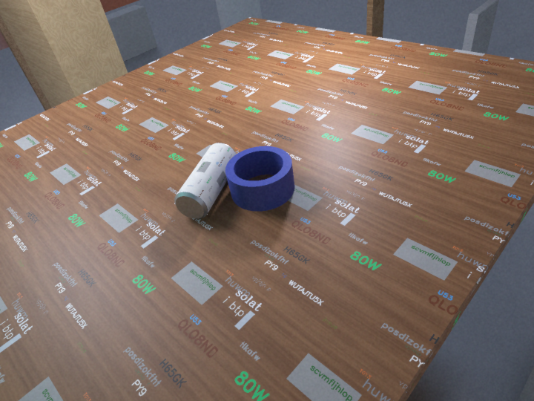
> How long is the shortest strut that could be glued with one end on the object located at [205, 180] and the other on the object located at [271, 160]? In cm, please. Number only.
0.5
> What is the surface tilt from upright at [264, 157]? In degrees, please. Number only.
0
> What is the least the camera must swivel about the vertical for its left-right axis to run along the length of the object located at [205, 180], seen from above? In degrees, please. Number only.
72
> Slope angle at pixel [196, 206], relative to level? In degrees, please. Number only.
90
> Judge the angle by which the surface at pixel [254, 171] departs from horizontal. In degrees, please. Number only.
90
